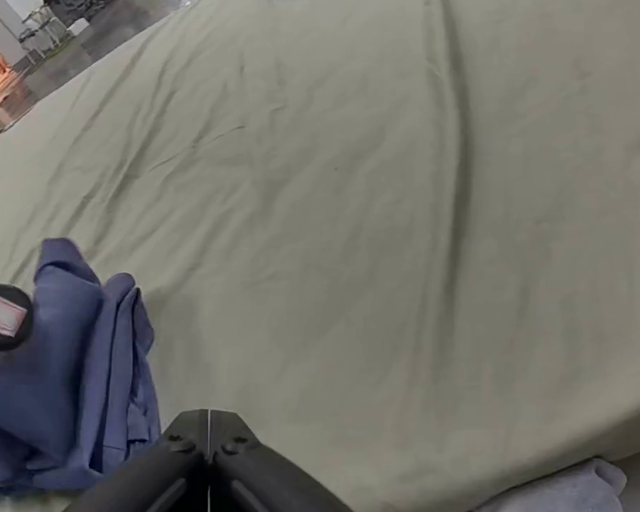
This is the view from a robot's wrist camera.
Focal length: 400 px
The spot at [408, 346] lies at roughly 225 millimetres from the camera.
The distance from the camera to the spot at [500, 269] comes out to 233 millimetres.
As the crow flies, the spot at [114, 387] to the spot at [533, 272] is 266 millimetres.
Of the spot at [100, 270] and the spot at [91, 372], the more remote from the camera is the spot at [100, 270].
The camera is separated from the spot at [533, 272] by 225 millimetres.
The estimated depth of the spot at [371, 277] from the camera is 258 millimetres.
